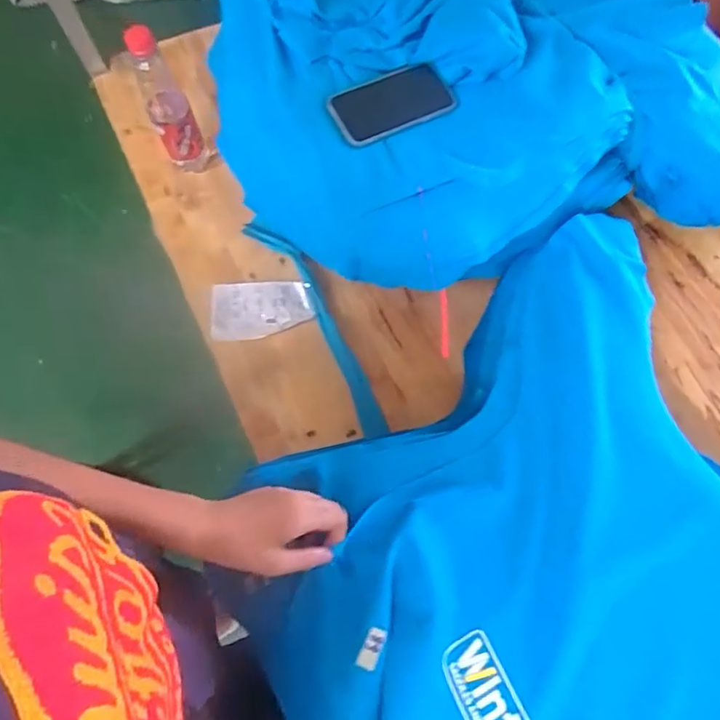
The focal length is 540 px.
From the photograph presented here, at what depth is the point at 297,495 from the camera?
1.680 feet

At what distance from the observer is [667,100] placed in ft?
2.163

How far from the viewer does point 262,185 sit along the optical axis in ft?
2.312

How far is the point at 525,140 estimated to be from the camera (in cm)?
57.6

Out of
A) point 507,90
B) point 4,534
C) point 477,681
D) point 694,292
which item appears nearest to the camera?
point 4,534

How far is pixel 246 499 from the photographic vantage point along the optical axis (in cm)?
51.1

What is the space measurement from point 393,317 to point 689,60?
20.52 inches

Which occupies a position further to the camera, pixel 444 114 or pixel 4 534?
pixel 444 114

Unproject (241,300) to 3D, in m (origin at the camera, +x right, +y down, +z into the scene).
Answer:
(-0.157, -0.081, 0.723)

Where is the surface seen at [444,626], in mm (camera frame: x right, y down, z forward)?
(80, 244, 508)

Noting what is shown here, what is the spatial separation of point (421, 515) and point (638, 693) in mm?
245

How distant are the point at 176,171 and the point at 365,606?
646mm

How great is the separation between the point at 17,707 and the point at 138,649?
0.109 m

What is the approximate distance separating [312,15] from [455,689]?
74.0 cm

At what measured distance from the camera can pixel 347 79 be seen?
617 millimetres

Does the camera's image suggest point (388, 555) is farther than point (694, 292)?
No

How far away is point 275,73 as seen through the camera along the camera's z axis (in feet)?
2.069

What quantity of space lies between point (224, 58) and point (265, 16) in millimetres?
131

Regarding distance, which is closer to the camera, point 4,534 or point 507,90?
point 4,534

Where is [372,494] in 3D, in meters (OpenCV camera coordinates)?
(0.014, 0.133, 0.547)

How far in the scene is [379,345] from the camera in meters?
0.715

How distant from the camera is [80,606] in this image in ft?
0.976

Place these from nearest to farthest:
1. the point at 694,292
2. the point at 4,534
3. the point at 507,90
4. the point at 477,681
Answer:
the point at 4,534 → the point at 477,681 → the point at 507,90 → the point at 694,292
